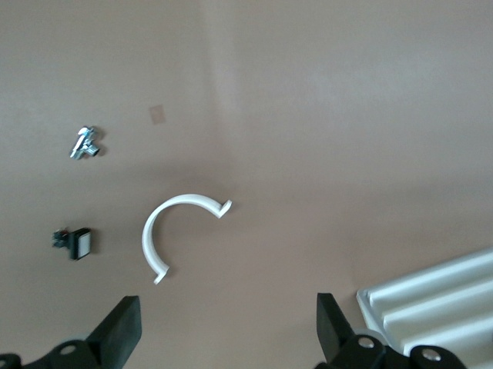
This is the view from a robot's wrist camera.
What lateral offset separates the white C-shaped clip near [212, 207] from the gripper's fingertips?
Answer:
52mm left
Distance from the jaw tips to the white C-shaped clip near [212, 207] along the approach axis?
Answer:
349mm
